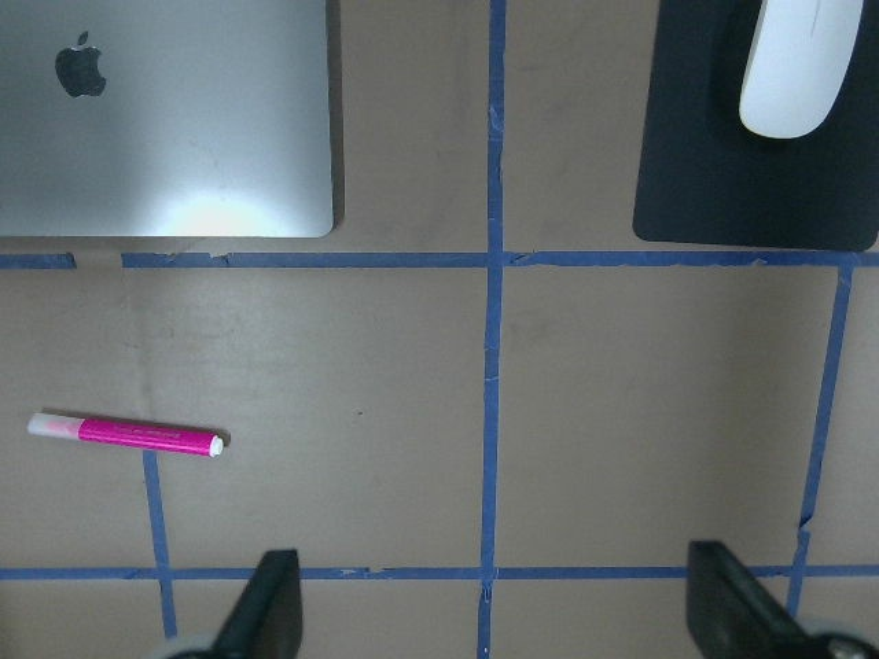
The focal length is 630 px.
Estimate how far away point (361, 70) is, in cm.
39.8
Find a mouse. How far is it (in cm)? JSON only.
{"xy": [802, 70], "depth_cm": 38.6}
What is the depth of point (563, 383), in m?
0.449
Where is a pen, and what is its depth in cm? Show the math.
Location: (125, 433)
Edge pixels: (29, 422), (226, 444)
Apparent size = sqrt((226 - 29)^2 + (444 - 422)^2) = 198 px
True size: about 13.9 cm
Depth = focal length * true size / apparent size = 630 * 13.9 / 198 = 44.2 cm
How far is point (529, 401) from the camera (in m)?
0.452
